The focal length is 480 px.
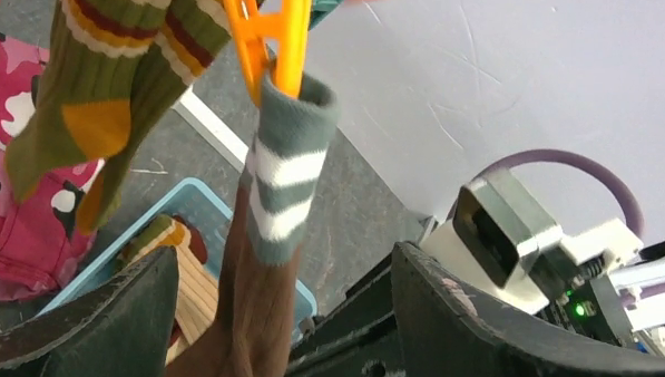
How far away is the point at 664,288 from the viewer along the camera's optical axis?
39.7cm

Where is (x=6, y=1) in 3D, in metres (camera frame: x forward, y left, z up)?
(0.533, 0.385, 0.220)

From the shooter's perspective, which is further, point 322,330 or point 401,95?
point 401,95

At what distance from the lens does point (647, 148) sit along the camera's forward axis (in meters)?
0.73

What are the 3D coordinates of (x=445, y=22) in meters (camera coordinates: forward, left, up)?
(0.745, -0.168, 0.250)

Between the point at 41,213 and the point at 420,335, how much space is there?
16.62 inches

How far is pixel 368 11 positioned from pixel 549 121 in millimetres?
328

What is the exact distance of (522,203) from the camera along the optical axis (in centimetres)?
21.5

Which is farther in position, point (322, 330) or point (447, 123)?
point (447, 123)

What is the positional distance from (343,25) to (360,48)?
0.155ft

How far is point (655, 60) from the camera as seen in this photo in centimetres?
67.2

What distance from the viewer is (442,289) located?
0.346 ft

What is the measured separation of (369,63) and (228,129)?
0.960ft

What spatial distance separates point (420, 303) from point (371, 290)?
12.4 cm

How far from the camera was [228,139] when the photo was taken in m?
0.65

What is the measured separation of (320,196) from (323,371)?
1.791 ft

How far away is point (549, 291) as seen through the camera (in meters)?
0.22

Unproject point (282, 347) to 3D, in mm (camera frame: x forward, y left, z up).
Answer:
(203, 22, -68)

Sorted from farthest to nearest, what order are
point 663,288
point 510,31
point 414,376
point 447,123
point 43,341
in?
point 447,123, point 510,31, point 663,288, point 414,376, point 43,341

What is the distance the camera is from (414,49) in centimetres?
78.4

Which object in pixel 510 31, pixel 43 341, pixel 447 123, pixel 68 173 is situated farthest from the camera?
pixel 447 123

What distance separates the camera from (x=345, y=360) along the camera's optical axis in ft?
0.72

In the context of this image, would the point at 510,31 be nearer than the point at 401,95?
Yes
